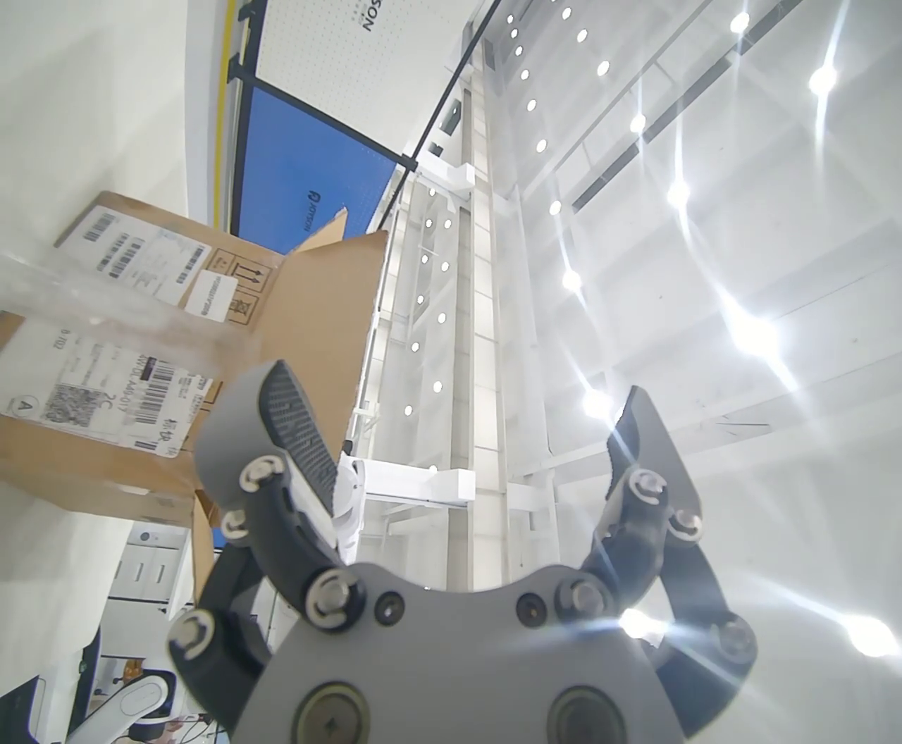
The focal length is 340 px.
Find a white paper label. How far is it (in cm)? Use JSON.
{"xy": [211, 295], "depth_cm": 27.5}
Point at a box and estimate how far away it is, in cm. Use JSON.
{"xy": [305, 306], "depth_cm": 28.1}
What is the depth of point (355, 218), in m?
2.600
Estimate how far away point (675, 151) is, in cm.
387.0
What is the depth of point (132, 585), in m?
2.114
